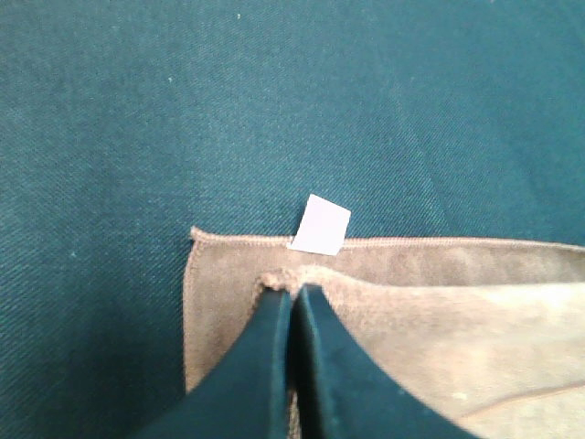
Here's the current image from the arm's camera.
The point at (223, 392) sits 7.1 cm from the camera.
